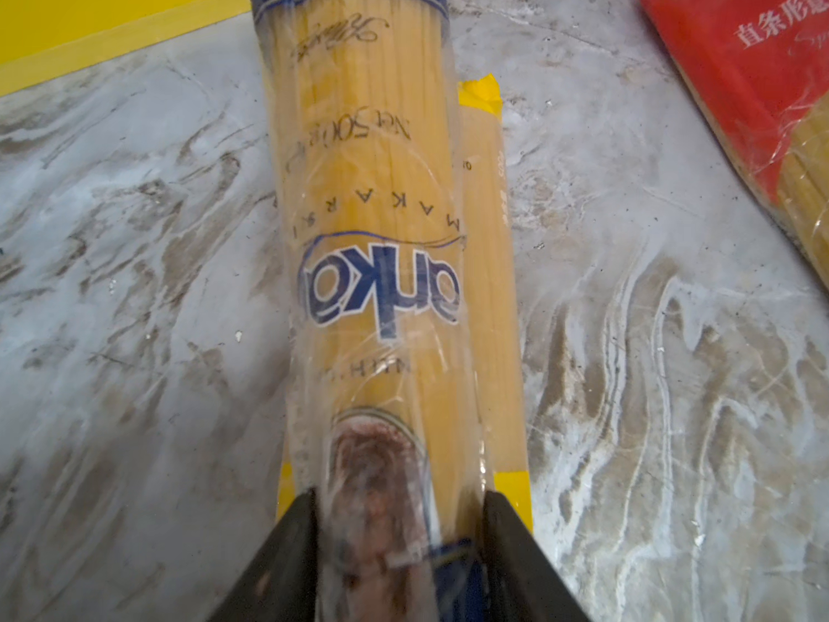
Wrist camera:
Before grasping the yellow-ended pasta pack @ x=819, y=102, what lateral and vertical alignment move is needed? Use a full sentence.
Aligning the claw with the yellow-ended pasta pack @ x=819, y=102 in the tool frame takes 17.8 cm to the right and 8.9 cm up.

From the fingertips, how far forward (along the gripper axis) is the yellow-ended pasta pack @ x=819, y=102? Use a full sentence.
Moving straight along its axis, the tool tip reaches the level of the yellow-ended pasta pack @ x=819, y=102 after 11.4 cm.

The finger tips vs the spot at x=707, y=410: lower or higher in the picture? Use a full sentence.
The finger tips are lower in the picture.

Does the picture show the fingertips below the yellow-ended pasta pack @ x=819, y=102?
Yes.

